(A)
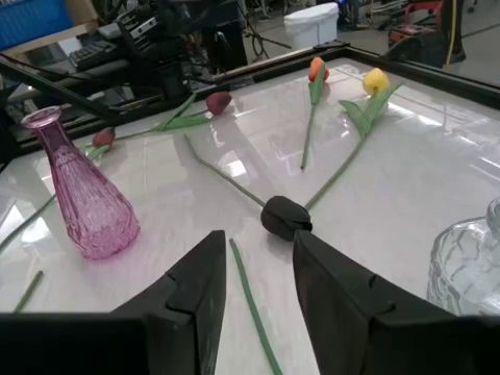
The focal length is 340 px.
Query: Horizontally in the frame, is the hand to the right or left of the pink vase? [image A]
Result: right
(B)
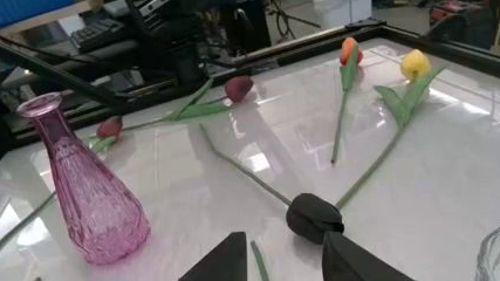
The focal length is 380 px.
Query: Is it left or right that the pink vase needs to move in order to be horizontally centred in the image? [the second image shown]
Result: right
